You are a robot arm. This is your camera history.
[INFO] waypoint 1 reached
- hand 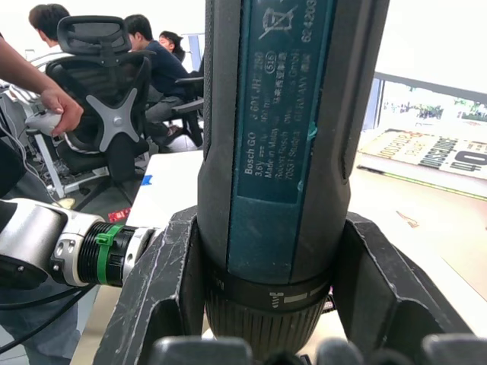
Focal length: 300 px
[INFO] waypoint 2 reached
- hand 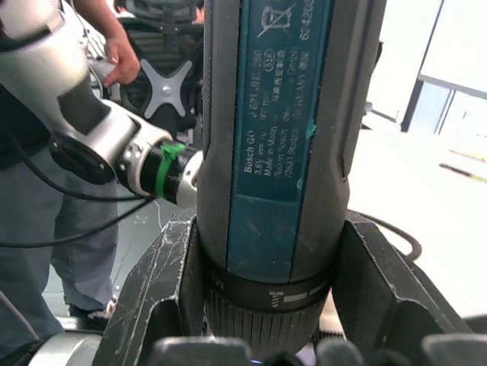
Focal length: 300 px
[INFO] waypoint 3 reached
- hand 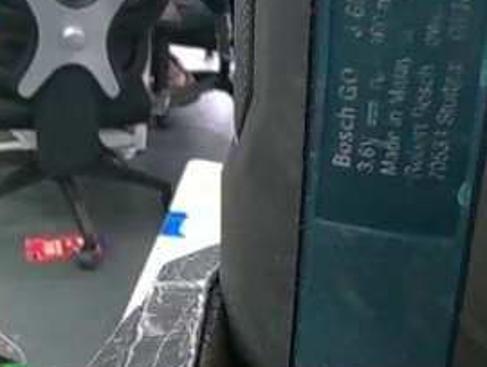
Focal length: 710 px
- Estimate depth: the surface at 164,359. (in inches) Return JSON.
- {"estimate_in": 2.6}
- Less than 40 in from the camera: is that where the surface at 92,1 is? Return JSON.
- {"estimate": false}
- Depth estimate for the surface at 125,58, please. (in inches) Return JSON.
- {"estimate_in": 64.2}
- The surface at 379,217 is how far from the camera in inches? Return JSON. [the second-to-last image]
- {"estimate_in": 14.3}
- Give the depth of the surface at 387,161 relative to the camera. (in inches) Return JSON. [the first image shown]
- {"estimate_in": 20.2}
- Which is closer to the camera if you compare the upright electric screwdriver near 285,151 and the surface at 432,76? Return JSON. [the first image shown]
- {"estimate": "upright electric screwdriver near 285,151"}
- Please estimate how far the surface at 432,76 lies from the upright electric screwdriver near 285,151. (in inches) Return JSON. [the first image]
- {"estimate_in": 44.7}
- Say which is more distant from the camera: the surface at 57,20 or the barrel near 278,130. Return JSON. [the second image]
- {"estimate": "surface at 57,20"}
